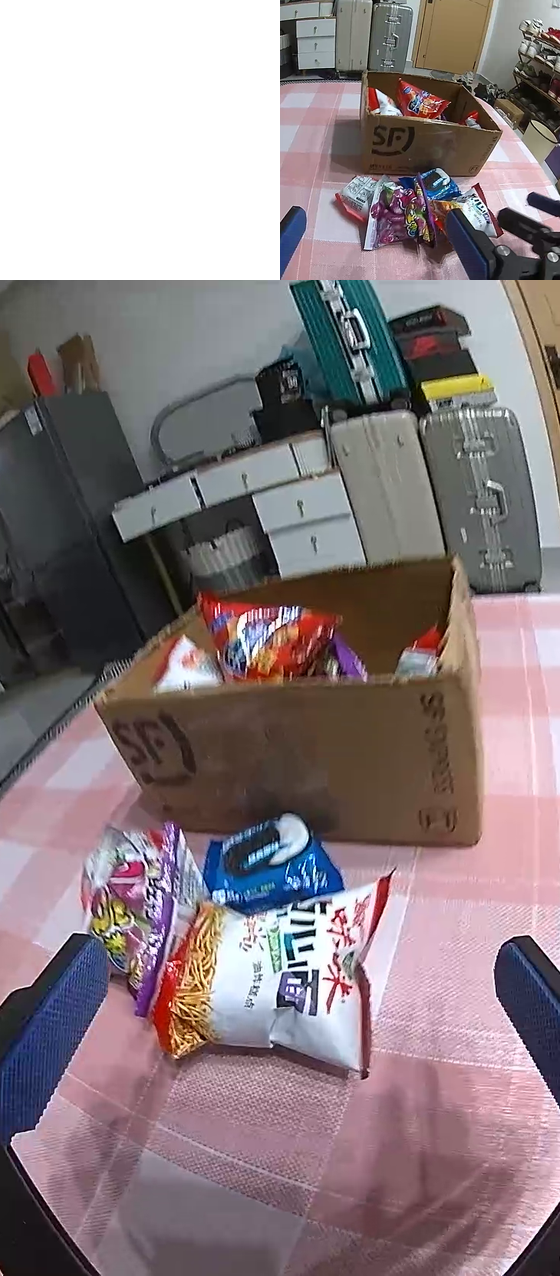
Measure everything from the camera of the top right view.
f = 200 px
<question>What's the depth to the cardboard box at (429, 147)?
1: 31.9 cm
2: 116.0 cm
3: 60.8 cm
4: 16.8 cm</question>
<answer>1</answer>
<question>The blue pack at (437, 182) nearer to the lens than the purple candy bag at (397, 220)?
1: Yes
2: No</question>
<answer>2</answer>
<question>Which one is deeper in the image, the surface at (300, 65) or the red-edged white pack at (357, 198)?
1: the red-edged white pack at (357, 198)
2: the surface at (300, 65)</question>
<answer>2</answer>
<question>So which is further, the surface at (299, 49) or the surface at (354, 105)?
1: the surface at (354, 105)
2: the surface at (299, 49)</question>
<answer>2</answer>
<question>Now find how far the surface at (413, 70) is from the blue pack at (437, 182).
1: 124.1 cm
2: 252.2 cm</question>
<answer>2</answer>
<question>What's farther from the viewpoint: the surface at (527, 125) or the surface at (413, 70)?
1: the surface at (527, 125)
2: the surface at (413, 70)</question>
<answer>2</answer>
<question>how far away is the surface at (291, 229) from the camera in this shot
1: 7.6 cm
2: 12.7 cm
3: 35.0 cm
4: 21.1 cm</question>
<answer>1</answer>
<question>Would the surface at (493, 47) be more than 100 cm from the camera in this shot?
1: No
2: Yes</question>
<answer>2</answer>
